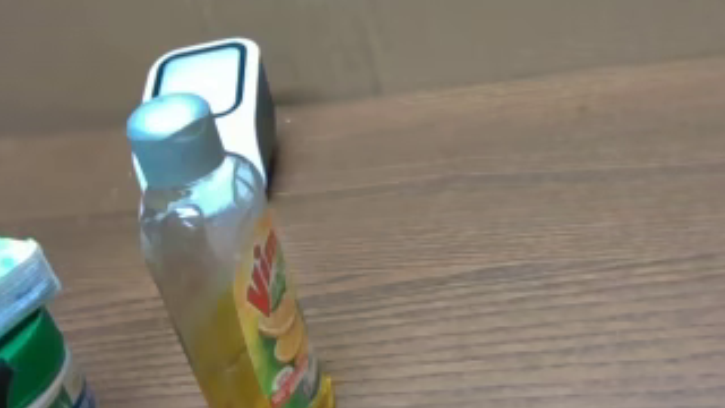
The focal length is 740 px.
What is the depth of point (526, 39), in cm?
60.2
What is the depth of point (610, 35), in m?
0.586
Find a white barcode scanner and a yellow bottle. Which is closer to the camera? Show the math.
White barcode scanner: at (214, 69), depth ≈ 54.6 cm
Yellow bottle: at (209, 241), depth ≈ 26.9 cm
Comparison: 26.9 < 54.6
Closer to the camera: yellow bottle
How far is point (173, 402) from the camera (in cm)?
36.2
